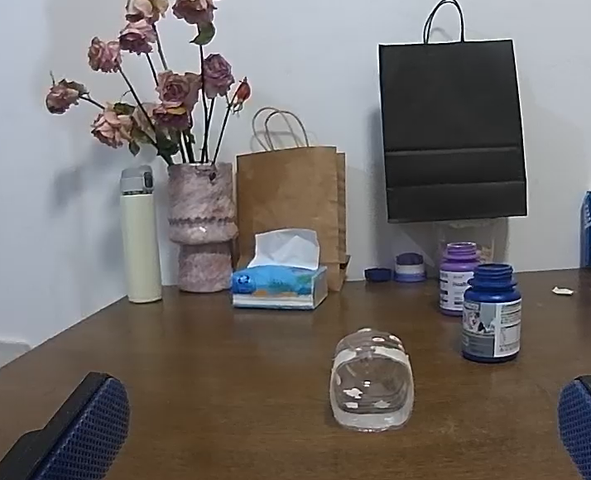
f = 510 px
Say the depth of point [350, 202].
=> 101.4 cm.
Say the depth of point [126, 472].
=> 32.1 cm.
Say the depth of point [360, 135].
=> 99.7 cm.
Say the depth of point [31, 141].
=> 106.2 cm.
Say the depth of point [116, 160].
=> 104.9 cm.
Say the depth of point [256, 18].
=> 99.0 cm.
